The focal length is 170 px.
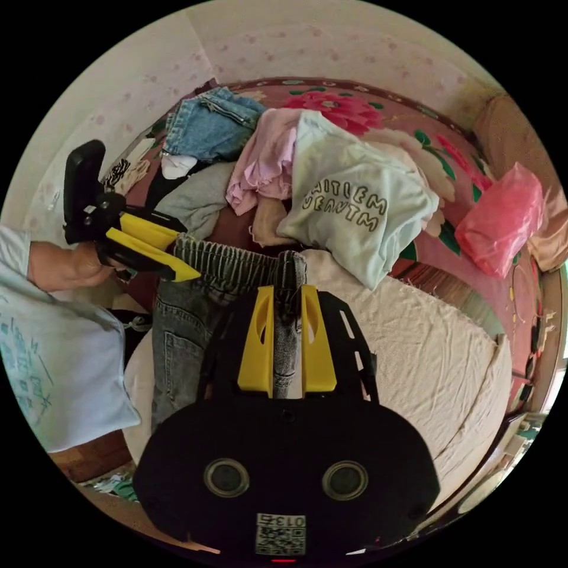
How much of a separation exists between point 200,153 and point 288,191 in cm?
25.9

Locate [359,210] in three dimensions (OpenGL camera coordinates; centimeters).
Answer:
(10.8, 11.6, -21.3)

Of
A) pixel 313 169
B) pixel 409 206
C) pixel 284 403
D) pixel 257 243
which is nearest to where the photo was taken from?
pixel 284 403

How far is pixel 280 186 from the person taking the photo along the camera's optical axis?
30.0 cm

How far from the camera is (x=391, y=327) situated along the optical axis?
21.4 centimetres

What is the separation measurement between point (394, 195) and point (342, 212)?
8.7 centimetres

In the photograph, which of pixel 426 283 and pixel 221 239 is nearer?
pixel 426 283

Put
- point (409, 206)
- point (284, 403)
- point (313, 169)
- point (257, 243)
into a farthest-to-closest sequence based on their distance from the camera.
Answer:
point (257, 243) → point (313, 169) → point (409, 206) → point (284, 403)

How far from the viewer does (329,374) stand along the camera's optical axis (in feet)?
0.205

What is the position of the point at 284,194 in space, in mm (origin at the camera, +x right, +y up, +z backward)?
(-3, 195, -308)

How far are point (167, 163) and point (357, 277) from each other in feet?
1.736

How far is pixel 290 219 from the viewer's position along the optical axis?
0.974 ft

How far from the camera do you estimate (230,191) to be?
13.21 inches

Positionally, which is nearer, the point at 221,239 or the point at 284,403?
the point at 284,403

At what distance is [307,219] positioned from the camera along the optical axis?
27.8 cm

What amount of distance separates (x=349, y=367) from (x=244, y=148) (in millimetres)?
477

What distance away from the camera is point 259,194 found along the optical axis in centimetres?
34.2

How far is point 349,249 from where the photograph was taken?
21.9 centimetres

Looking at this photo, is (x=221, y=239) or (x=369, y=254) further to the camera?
(x=221, y=239)

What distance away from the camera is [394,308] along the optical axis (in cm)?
21.8

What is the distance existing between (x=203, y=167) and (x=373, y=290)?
1.623 feet

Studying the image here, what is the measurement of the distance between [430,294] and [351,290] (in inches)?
5.69

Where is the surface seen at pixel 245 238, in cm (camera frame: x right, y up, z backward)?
(-9.1, 11.6, -35.8)
